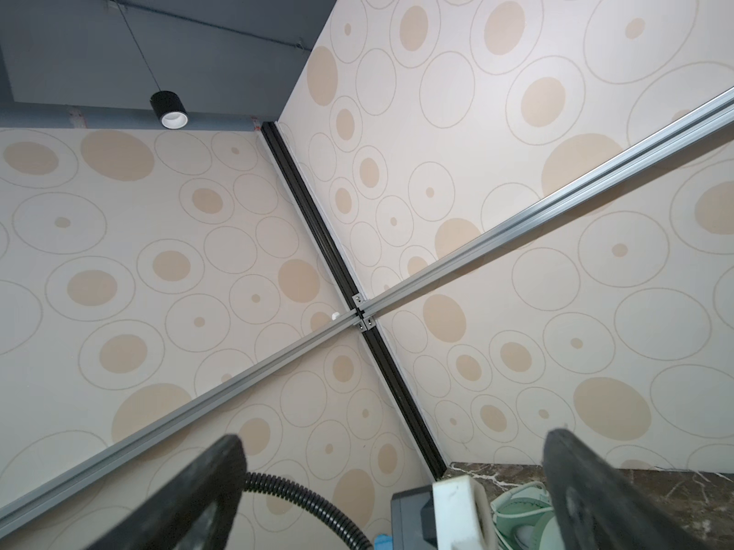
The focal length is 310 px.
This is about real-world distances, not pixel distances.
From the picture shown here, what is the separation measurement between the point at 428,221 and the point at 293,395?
43.4cm

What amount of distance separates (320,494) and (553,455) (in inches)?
26.18

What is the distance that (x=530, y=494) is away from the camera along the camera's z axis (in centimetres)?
41.2

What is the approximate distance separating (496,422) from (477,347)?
16.3cm

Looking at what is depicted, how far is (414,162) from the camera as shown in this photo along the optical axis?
1.924 ft

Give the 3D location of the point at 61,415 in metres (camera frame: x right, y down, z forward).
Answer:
(-0.424, 0.184, 0.477)

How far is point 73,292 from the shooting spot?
0.531m

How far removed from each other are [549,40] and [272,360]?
2.200 ft

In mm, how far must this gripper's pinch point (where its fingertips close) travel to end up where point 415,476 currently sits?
788

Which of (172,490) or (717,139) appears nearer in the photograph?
(172,490)

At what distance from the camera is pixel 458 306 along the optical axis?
0.618 metres

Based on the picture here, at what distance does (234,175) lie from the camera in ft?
2.509

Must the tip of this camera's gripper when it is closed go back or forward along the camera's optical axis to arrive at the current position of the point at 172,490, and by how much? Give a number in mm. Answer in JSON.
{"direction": "back", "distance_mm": 20}

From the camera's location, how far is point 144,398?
0.532 meters

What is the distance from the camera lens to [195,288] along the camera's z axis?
63.0cm

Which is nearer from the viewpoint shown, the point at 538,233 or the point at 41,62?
the point at 538,233

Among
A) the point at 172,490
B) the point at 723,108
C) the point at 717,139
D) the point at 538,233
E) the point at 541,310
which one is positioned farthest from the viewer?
the point at 541,310

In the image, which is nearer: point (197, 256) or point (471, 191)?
point (471, 191)

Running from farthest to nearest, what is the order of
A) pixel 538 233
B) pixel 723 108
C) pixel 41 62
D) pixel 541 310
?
1. pixel 41 62
2. pixel 541 310
3. pixel 538 233
4. pixel 723 108

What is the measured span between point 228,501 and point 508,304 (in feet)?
1.774

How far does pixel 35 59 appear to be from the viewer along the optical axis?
181.6 centimetres

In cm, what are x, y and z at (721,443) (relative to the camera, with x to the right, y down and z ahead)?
(48.9, 21.8, 38.1)

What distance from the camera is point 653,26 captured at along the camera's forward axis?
0.317 metres

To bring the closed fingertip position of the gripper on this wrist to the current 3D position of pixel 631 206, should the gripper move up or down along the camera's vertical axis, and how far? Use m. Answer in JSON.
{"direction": "up", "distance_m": 0.135}

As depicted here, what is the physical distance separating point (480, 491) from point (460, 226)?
46.0 cm

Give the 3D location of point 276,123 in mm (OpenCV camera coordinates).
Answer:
(-235, -378, 842)

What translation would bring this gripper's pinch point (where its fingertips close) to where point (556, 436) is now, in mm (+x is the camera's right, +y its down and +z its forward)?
(45, -7, -12)
